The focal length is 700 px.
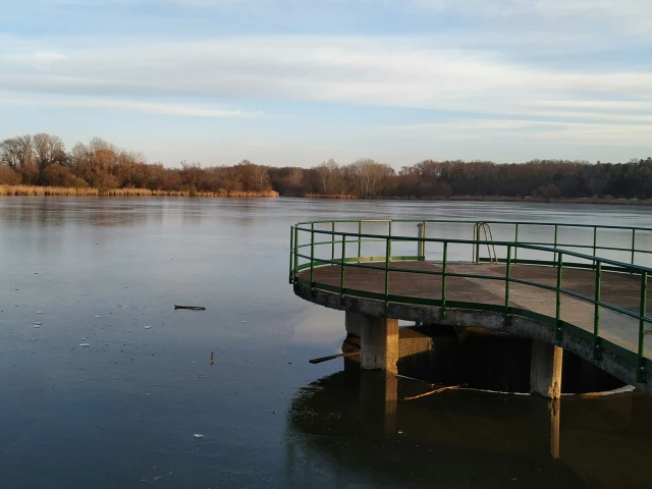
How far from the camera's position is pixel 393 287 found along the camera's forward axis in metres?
10.2

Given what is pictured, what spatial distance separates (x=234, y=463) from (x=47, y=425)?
2170 millimetres

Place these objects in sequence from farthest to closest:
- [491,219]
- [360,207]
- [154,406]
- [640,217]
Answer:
[360,207] → [640,217] → [491,219] → [154,406]

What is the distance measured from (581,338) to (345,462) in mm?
2762

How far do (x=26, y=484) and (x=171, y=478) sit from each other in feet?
4.02

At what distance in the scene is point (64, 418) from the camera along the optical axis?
24.3 ft

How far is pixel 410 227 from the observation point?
1615 inches

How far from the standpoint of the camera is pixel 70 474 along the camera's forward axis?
611 centimetres

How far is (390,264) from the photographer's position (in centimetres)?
1362

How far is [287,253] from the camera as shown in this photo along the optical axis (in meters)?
23.9

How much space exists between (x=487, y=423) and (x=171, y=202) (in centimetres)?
6908

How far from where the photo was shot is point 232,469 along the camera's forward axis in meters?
6.41

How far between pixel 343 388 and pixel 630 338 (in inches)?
142

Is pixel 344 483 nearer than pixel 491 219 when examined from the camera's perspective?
Yes

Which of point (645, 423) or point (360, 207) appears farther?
point (360, 207)

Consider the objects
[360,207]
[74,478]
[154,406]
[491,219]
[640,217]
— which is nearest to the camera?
[74,478]

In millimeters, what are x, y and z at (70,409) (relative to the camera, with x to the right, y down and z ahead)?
(-2867, 1850, 7693)

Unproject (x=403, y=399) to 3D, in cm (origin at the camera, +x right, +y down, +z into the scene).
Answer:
(99, 197, 889)

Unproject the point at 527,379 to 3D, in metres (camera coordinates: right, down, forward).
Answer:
(3.10, 2.08, 10.91)

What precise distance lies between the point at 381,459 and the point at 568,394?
384 centimetres

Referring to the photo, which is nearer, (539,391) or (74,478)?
(74,478)

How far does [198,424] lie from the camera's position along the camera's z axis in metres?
7.45

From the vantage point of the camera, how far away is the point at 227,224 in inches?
1523
